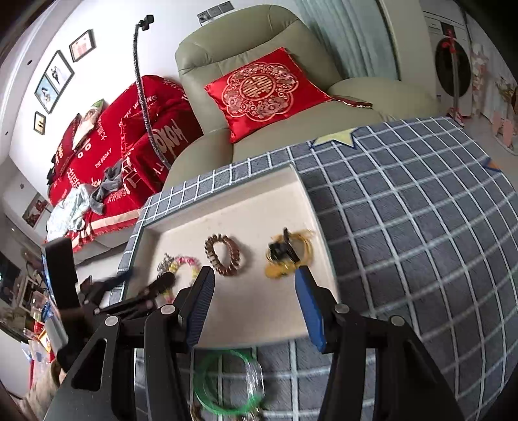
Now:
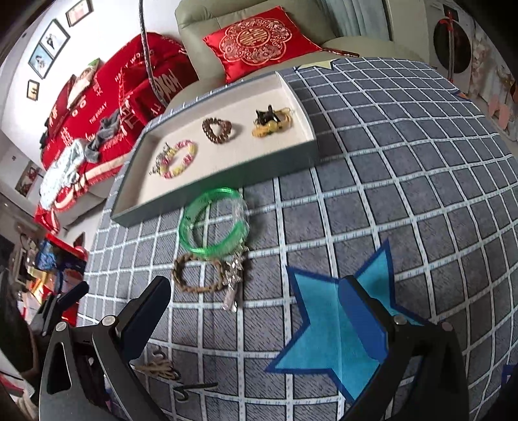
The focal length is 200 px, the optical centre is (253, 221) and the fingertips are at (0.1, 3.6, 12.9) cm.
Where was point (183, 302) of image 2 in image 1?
out of view
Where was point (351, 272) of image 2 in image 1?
out of view
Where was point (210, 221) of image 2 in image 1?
[224, 375]
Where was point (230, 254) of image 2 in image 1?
[245, 412]
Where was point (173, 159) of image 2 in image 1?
[175, 277]
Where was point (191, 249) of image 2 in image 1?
[207, 404]
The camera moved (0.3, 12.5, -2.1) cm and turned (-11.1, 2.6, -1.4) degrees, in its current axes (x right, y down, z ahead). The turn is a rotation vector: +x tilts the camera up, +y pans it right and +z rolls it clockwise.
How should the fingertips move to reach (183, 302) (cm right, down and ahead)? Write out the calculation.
In image 1: out of view, so can't triangulate
Depth by eye ≈ 17.6 cm
Right of the camera ≈ -6.9 cm
Down from the camera ≈ 8.0 cm
From the fingertips = (right, down, depth) - fingertips = (-6.9, 8.0, 17.6) - (0.1, 3.6, 12.9) = (-7.0, 4.4, 4.7) cm
Would the fingertips close on that exact spot? no
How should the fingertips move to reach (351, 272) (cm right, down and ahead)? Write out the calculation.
In image 1: out of view, so can't triangulate
Depth by eye ≈ 13.6 cm
Right of the camera ≈ 7.5 cm
Down from the camera ≈ 3.9 cm
From the fingertips = (right, down, depth) - fingertips = (7.5, 3.9, 13.6) - (0.1, 3.6, 12.9) = (7.4, 0.3, 0.7) cm
Would the fingertips close on that exact spot? no
